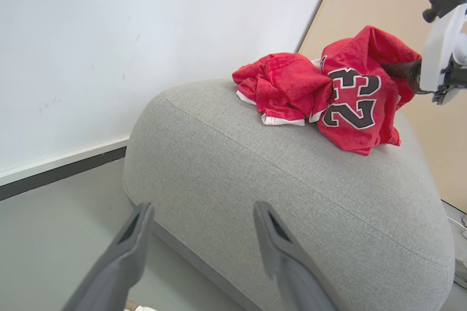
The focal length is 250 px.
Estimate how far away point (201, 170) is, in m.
0.387
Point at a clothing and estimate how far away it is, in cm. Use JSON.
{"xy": [278, 85], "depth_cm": 39.1}
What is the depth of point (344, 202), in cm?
32.4
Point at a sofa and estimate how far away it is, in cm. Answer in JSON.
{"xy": [278, 188], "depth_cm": 34.4}
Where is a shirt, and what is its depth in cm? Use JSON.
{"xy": [354, 106], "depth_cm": 34.8}
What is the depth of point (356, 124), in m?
0.362
